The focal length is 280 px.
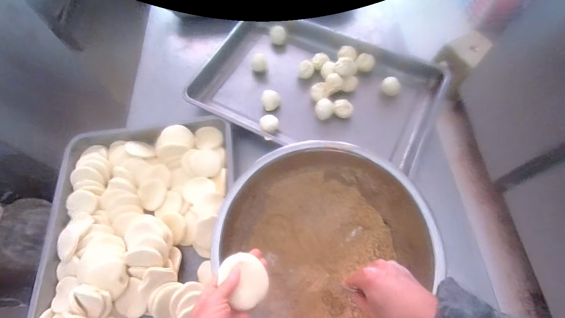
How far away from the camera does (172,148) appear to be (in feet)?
2.200

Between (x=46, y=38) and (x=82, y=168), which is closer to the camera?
(x=82, y=168)

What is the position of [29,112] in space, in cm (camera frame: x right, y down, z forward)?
(-99.0, -18.3, 110.0)

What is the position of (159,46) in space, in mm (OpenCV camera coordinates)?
(-391, -355, 892)

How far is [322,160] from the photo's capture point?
60.6cm

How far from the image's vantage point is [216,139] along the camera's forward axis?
28.25 inches

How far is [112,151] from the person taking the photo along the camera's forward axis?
27.55 inches

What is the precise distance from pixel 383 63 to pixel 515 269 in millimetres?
1274

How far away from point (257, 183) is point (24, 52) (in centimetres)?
116.3

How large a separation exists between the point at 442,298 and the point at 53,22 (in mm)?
2638

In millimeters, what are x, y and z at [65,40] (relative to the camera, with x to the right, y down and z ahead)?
(-1628, -887, 2110)

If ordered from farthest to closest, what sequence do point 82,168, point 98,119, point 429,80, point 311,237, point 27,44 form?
point 98,119
point 27,44
point 429,80
point 82,168
point 311,237

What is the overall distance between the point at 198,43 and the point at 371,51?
1.727ft

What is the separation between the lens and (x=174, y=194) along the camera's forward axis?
0.644 meters

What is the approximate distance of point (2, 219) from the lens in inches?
43.37

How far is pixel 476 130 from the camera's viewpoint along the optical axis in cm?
144.4

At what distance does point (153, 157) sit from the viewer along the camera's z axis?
0.686 meters

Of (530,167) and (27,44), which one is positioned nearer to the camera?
(27,44)

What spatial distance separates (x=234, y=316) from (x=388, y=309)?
7.93 inches

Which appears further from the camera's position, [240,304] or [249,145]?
[249,145]

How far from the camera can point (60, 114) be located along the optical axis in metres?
1.253

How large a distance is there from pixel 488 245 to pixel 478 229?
0.086 metres

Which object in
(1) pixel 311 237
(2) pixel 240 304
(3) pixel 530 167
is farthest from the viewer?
(3) pixel 530 167
